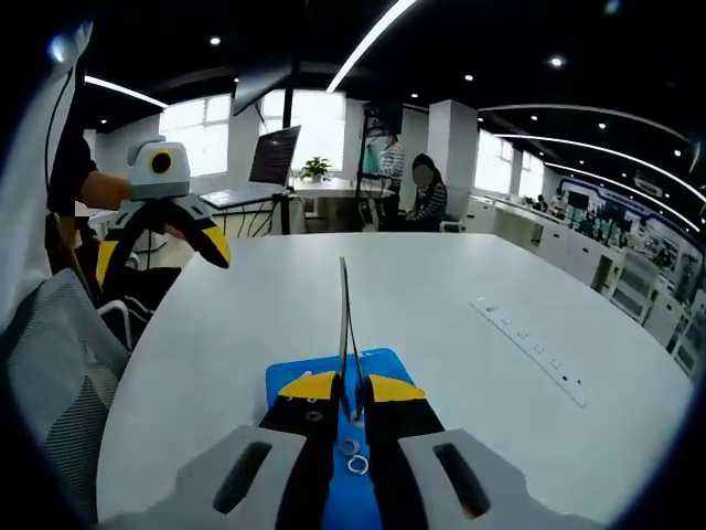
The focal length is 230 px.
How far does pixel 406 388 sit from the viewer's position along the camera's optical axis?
9.2 cm

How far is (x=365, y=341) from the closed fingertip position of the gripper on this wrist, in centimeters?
17.9

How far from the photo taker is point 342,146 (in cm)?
398.4

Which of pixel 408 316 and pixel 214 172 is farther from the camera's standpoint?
pixel 214 172

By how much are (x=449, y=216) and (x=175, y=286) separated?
7.730 feet

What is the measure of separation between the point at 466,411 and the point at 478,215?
3.29 meters

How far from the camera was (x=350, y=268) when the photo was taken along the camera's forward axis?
20.03 inches

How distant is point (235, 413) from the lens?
0.18 metres

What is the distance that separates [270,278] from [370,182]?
196.9cm

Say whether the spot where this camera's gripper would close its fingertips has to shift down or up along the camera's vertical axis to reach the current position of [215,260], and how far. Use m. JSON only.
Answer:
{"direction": "up", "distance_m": 0.070}

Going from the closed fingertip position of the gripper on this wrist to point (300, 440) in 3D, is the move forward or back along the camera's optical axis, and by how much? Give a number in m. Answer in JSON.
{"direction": "back", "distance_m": 0.073}

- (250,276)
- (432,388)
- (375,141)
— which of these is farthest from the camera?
(375,141)

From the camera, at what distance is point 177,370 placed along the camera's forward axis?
0.20 metres

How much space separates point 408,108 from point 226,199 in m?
4.67

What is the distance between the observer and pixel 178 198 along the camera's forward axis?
0.20 metres

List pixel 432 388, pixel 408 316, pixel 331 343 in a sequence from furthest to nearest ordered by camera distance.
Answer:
1. pixel 408 316
2. pixel 331 343
3. pixel 432 388

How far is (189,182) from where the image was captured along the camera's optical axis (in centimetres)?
20.3

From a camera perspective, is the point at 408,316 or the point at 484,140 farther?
the point at 484,140

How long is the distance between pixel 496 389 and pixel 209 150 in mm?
4844

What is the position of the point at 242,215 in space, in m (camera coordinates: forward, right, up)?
(3.900, -2.100, 1.007)

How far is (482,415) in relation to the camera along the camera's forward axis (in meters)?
0.19

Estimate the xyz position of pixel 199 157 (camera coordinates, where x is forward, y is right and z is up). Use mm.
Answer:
(3272, -2923, 2113)

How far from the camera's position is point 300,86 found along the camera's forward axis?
3251 mm

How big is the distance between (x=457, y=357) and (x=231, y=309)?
344 mm

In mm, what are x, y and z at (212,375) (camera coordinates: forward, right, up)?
(212, -165, -123)

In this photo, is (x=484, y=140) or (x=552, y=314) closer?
(x=552, y=314)

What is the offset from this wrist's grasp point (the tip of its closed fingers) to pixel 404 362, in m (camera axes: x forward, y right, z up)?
(0.141, 0.057, -0.053)
